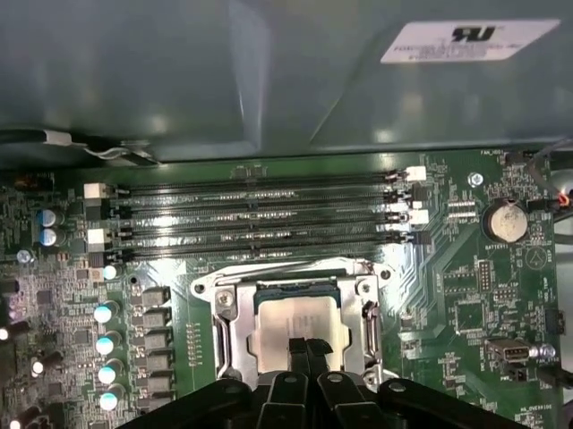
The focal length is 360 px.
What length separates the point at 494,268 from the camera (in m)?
0.188

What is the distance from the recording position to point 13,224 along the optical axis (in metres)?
0.170

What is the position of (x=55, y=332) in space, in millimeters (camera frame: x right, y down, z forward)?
(-111, 56, 171)

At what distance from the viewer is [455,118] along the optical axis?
0.435 ft

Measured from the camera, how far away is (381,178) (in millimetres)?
180

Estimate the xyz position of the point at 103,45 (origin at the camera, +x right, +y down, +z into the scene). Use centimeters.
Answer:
(-3.7, -3.6, 7.2)

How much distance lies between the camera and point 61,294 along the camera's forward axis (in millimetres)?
171

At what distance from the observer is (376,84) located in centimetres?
9.4

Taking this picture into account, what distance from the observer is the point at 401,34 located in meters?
0.068

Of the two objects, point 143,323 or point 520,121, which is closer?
point 520,121

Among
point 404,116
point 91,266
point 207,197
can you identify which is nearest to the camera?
point 404,116

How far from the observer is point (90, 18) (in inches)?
2.49

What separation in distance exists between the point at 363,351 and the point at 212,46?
0.154 m

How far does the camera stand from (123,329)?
0.569ft

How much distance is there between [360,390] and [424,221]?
0.295ft

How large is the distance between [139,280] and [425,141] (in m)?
0.155

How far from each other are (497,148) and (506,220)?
0.127 ft

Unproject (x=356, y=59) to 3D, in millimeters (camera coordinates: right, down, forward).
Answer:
(16, -35, 78)

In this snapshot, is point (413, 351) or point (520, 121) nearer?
point (520, 121)

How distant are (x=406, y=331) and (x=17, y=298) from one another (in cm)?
19.4

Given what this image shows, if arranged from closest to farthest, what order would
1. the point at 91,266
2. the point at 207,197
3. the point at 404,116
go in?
the point at 404,116, the point at 91,266, the point at 207,197

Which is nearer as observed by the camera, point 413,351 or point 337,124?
point 337,124

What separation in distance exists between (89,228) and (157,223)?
2.9 cm
